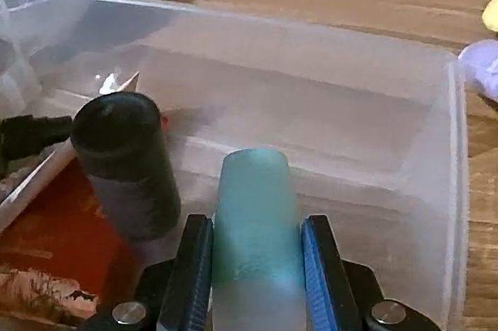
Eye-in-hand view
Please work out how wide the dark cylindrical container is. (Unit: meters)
0.023 m
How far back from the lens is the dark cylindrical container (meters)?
Approximately 0.112 m.
